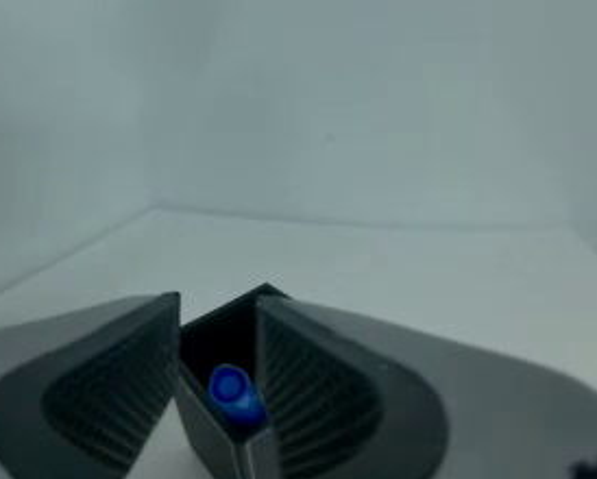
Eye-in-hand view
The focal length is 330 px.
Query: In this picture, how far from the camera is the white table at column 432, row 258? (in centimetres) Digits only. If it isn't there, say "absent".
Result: 48.0
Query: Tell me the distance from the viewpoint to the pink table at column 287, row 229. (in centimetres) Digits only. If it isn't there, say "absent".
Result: absent
